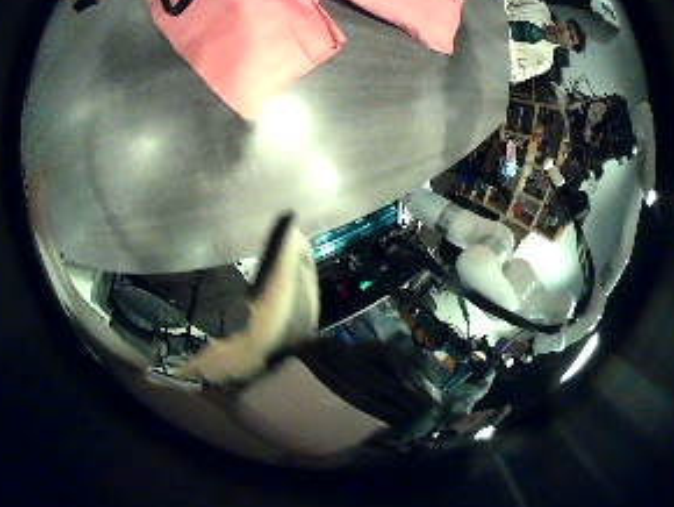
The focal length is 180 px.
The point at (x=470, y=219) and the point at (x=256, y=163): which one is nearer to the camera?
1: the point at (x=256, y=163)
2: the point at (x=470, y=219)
1

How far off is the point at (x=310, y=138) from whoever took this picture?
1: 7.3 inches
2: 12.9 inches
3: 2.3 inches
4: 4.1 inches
1

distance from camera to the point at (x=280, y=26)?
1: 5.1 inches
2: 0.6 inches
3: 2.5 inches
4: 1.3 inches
3

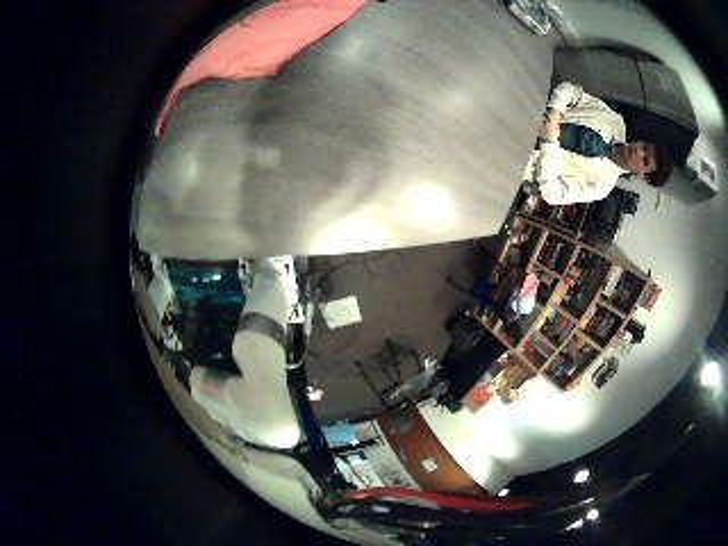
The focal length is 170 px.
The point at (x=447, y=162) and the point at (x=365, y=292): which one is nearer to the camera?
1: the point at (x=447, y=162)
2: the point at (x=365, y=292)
1

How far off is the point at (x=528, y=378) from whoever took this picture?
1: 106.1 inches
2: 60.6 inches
2

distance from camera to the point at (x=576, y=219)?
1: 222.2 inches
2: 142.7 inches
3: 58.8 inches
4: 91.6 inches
3

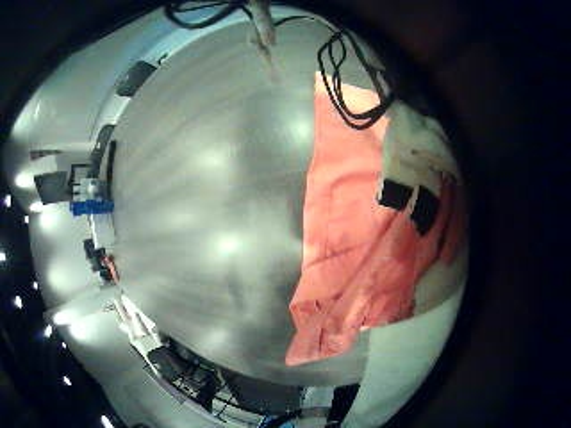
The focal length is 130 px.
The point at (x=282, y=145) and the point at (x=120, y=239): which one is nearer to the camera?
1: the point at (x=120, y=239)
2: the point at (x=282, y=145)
2

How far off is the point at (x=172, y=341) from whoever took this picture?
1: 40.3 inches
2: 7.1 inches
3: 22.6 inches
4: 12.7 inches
1

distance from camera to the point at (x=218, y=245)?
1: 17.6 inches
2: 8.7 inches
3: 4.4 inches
2

